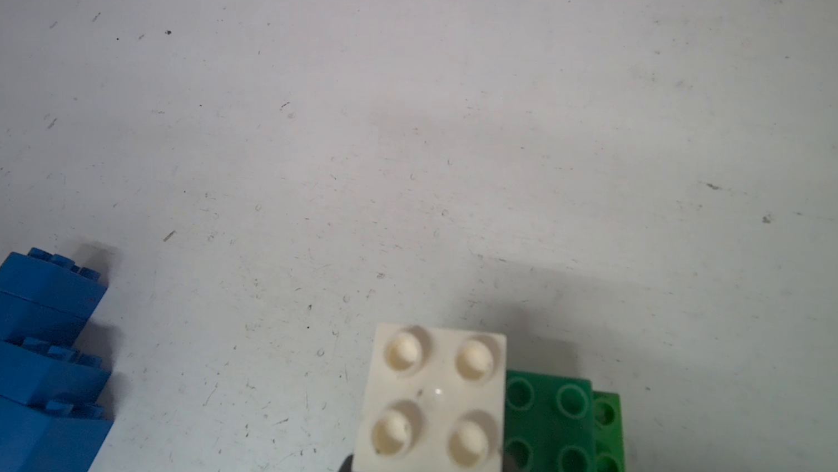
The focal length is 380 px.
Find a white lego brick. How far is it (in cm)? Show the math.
Position in the image: (429, 432)
Edges: (365, 394), (503, 416)
Size in the image = √((503 − 365)² + (416 − 394)²) = 140 px
Real size ≈ 3.2 cm
Depth = focal length × real size ÷ size in the image = 380 × 3.2 ÷ 140 = 8.7 cm
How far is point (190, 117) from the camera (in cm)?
27.0
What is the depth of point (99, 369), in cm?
19.3
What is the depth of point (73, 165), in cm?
26.3
